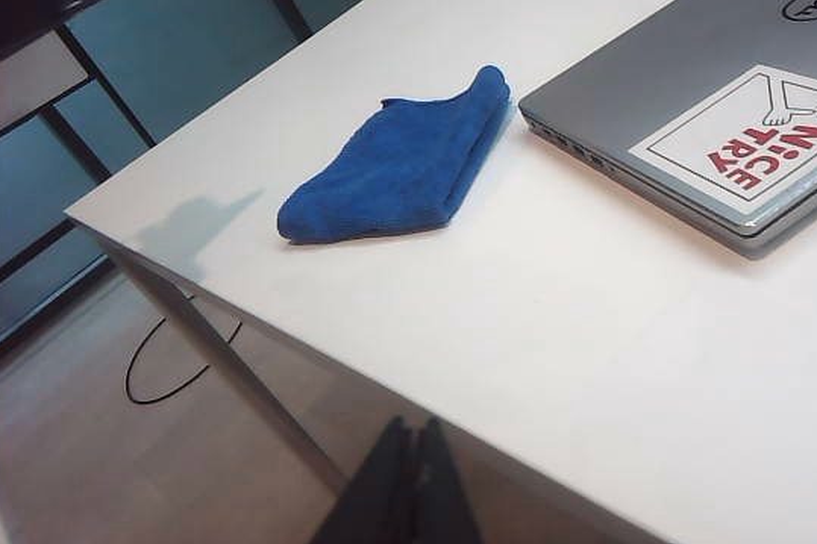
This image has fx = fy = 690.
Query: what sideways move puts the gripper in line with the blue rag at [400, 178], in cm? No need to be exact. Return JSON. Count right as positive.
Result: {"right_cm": -5}
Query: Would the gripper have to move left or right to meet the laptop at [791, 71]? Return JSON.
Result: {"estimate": "right"}
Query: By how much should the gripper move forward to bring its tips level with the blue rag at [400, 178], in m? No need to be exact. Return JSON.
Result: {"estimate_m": 0.33}
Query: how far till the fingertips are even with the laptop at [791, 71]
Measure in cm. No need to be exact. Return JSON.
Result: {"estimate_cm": 28}
